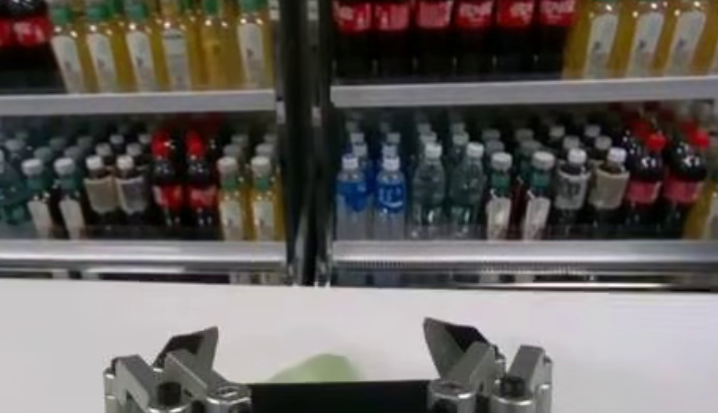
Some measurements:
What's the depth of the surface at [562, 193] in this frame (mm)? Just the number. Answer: 1086
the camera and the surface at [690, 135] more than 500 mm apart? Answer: yes
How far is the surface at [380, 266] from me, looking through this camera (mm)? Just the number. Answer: 1082
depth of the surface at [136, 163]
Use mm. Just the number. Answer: 1094
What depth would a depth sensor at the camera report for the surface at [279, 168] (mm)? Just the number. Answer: 1083
